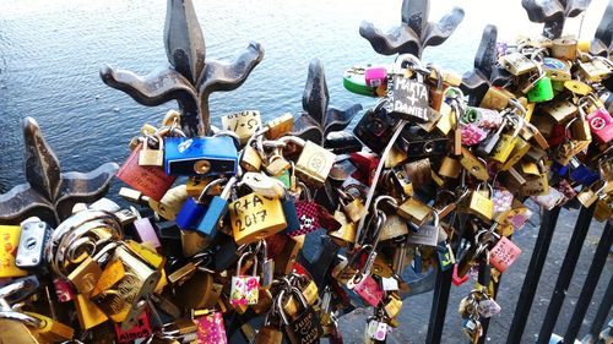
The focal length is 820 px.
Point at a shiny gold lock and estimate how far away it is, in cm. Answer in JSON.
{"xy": [255, 218], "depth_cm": 81.0}
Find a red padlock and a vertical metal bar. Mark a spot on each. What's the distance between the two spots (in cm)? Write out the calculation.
Red padlock: at (145, 176), depth ≈ 82.2 cm
Vertical metal bar: at (532, 276), depth ≈ 142.3 cm
Gap across the image ≈ 58.2 cm
Depth gap = 142.3 − 82.2 = 60.1 cm
Total distance = √(gap across the image² + depth gap²) = √(58.2² + 60.1²) = 83.7 cm
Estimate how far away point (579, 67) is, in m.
1.195
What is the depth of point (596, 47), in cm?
131.3
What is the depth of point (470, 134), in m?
1.020
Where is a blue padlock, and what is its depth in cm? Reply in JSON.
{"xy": [200, 156], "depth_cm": 79.6}
